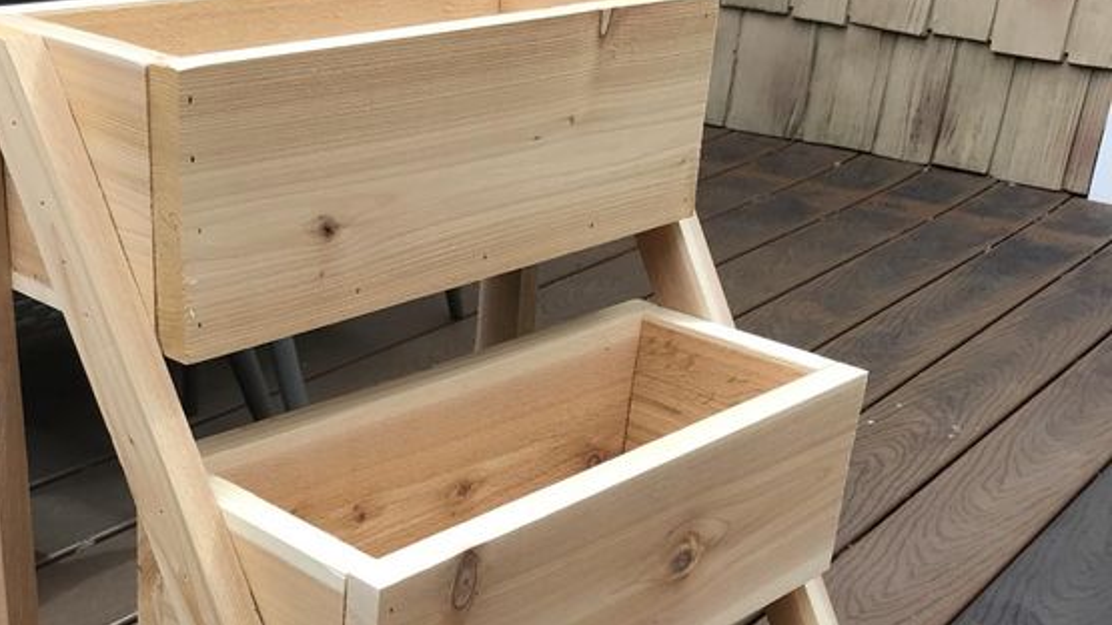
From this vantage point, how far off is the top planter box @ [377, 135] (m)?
~1.175 meters.
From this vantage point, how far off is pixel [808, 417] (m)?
~1.347 meters.
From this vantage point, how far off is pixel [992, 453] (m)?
~2.231 meters.
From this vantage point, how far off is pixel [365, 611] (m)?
~1.106 meters.
